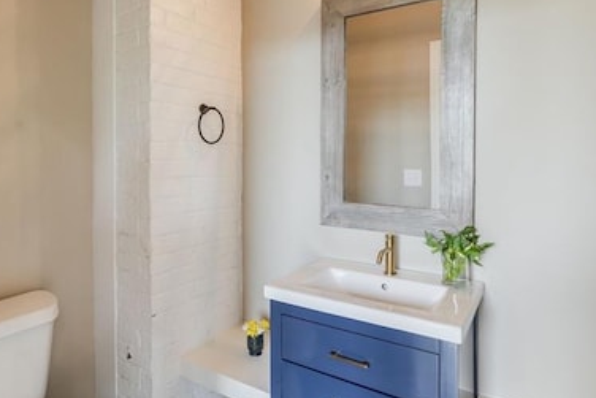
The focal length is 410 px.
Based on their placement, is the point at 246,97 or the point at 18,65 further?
the point at 246,97

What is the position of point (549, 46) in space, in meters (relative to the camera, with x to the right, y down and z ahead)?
(0.81, -0.51, 1.41)

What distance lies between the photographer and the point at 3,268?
1.45m

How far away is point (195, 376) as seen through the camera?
174 cm

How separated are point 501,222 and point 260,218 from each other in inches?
40.2

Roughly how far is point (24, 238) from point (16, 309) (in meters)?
0.29

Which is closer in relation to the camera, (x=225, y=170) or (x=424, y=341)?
(x=424, y=341)

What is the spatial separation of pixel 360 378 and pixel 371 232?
1.98ft

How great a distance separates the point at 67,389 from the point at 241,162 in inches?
48.8

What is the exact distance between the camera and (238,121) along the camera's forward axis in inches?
78.9

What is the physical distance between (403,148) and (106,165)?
1244 mm

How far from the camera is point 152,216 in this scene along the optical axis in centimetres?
158

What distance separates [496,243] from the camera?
60.9 inches

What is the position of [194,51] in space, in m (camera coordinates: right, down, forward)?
(-0.46, -0.65, 1.70)

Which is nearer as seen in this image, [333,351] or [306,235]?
[333,351]

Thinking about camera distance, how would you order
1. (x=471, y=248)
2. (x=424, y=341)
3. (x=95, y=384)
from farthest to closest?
(x=95, y=384)
(x=471, y=248)
(x=424, y=341)

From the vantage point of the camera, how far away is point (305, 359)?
1434 millimetres

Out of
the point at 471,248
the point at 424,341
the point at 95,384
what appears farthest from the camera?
the point at 95,384

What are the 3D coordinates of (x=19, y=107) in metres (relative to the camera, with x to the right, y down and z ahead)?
(-1.07, -0.35, 1.45)

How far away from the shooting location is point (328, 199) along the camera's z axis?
1827 mm

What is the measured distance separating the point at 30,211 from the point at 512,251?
5.85 feet

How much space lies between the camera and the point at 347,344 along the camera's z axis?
1358 mm

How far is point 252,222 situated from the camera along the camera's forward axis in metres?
2.06
